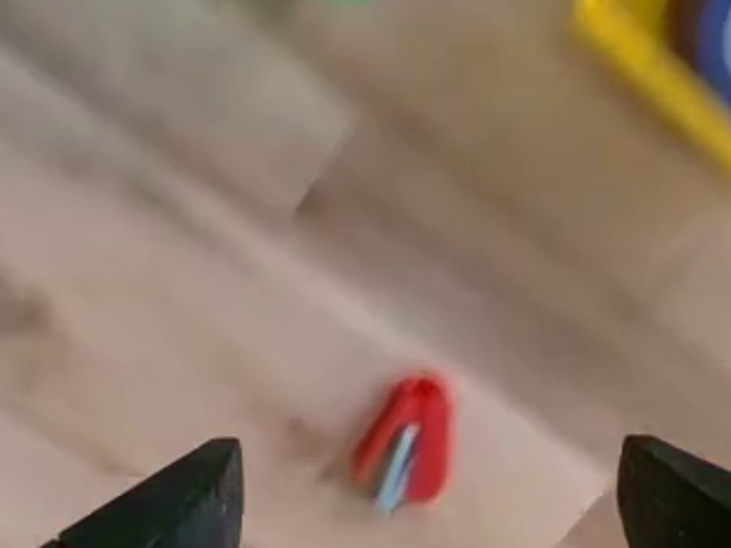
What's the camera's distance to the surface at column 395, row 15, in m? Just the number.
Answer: 0.226
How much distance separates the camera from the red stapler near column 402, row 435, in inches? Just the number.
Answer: 10.0
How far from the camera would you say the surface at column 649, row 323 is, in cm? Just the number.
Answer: 25.7
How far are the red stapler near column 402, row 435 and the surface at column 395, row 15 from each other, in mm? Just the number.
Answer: 131
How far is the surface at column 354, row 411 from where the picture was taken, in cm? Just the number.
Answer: 25.4
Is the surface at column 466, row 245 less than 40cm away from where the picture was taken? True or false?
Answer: true
